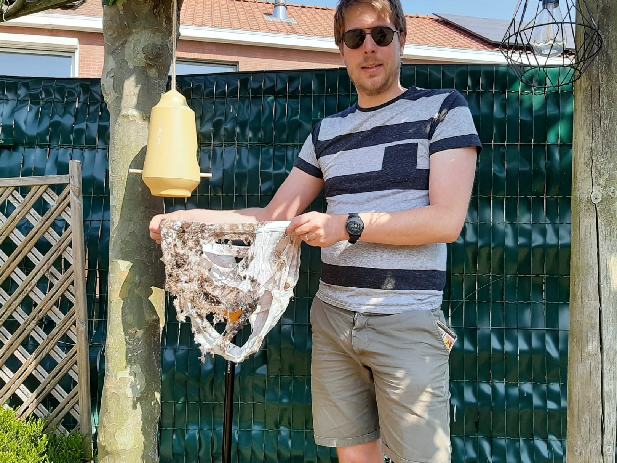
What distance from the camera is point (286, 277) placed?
5.18 ft

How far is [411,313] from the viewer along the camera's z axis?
4.98ft

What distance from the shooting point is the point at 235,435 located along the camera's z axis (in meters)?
2.38

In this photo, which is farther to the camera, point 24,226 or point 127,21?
point 24,226

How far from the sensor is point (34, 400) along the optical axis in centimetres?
239

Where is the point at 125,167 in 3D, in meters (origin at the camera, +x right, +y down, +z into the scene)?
(-0.61, -0.22, 1.66)

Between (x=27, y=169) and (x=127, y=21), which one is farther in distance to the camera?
(x=27, y=169)

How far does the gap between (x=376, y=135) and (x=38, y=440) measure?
190 centimetres

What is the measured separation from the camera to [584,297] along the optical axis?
5.08ft

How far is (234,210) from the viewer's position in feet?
6.22

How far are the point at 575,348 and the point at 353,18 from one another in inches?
51.5

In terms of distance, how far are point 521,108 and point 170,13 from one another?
1609 millimetres

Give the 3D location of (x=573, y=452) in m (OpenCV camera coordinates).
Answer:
(0.86, 0.72, 1.58)

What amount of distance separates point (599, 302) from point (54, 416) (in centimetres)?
239

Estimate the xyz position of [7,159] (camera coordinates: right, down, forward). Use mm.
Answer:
(-1548, -369, 2568)

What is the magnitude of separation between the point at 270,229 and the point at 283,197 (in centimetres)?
34

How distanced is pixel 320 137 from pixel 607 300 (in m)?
1.11

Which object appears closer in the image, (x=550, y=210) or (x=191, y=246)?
(x=191, y=246)

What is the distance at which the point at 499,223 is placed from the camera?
2286mm

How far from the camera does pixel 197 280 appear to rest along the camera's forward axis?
158 cm

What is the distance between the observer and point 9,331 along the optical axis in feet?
8.21
